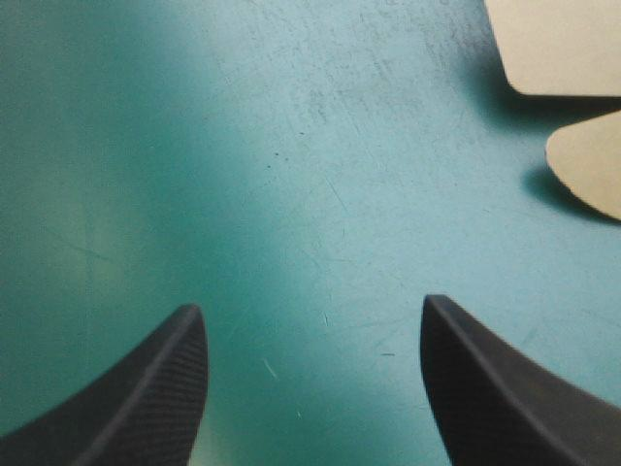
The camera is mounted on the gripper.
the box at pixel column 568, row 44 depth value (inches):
17
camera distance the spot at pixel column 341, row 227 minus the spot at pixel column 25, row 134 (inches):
-3
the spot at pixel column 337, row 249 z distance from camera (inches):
15
